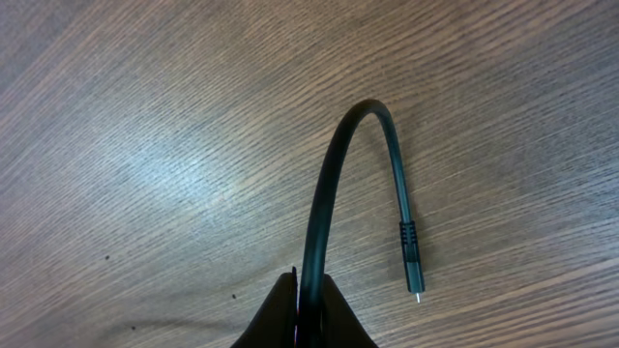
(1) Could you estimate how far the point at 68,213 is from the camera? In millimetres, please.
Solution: 236 mm
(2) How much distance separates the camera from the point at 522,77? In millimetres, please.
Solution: 151 mm
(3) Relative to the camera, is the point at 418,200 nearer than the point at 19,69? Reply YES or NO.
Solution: YES
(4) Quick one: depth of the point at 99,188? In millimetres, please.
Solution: 224 mm
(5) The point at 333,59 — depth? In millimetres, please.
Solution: 169 mm
